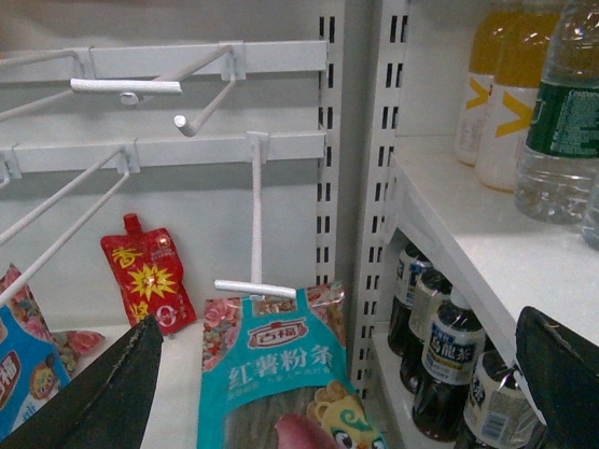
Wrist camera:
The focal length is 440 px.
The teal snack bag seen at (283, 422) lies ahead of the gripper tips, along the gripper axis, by 19.5 cm.
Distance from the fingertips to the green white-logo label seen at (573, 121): 32.4 cm.
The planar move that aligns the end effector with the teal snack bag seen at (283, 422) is 2.2 cm to the left and 29.6 cm down.
